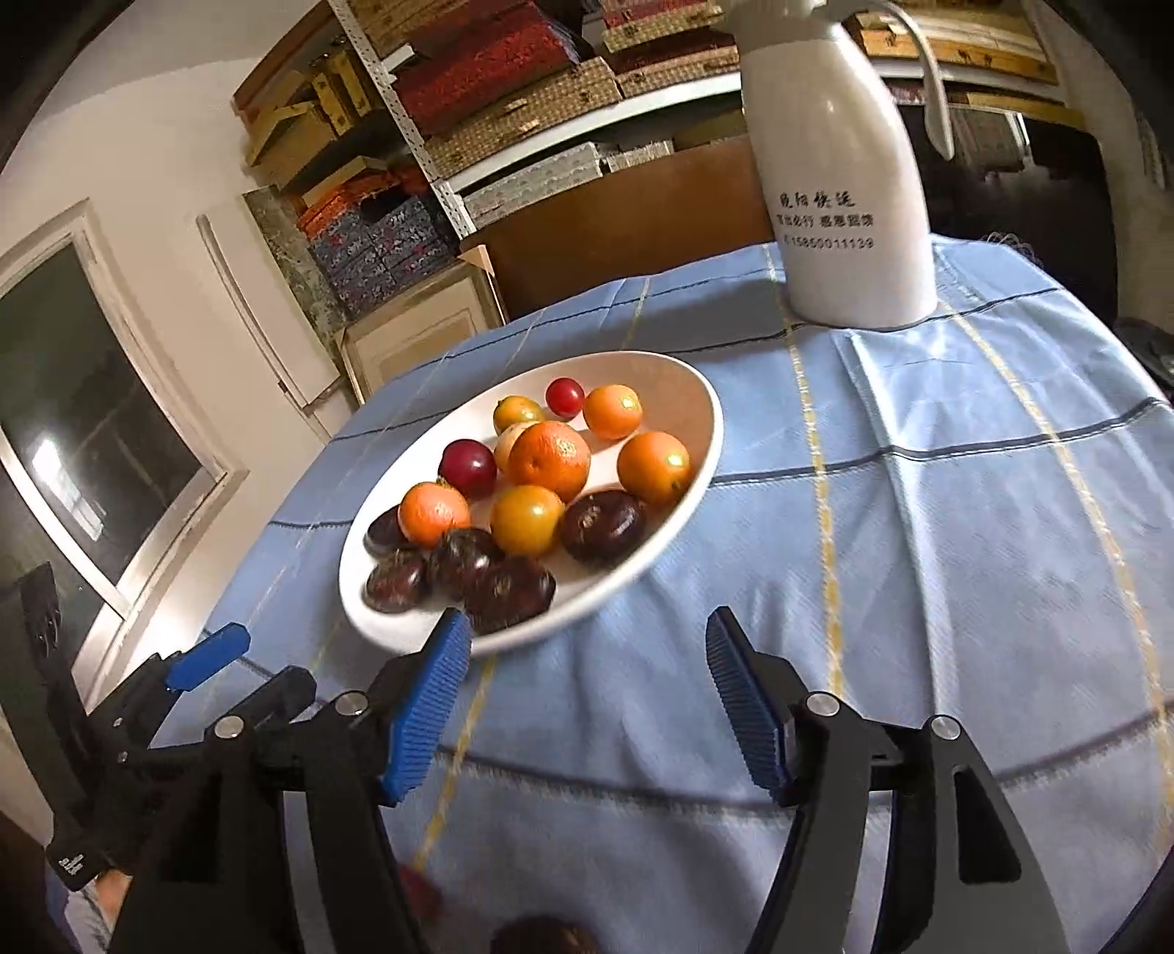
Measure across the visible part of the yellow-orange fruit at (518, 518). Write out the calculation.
True size: about 3.5 cm
Edge pixels: (491, 510), (555, 529)
Apparent size = sqrt((555 - 491)^2 + (529 - 510)^2) = 67 px
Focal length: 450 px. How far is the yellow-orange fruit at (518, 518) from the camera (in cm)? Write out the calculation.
Distance = focal length * true size / apparent size = 450 * 3.5 / 67 = 23.5 cm
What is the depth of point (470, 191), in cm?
103.1
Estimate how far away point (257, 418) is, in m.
1.120
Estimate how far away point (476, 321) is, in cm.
116.9
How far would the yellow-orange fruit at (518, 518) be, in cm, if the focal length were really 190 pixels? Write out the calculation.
Distance = focal length * true size / apparent size = 190 * 3.5 / 67 = 9.9 cm
